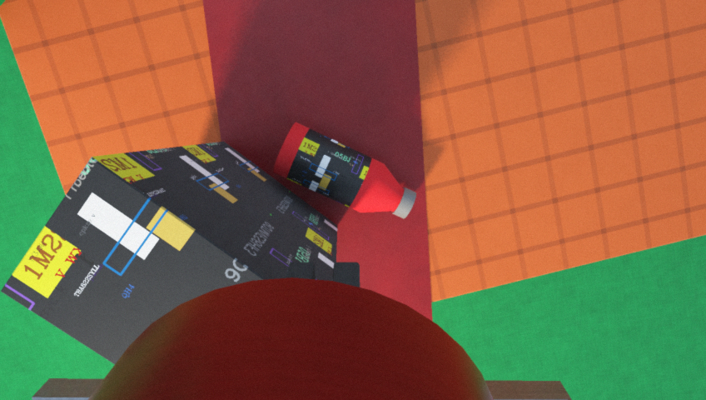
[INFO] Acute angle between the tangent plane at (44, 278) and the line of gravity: 90°
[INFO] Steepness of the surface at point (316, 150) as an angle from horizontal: 28°
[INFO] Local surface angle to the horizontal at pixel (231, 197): 90°
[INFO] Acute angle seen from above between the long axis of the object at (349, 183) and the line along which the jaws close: 25°
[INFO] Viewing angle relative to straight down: 10°
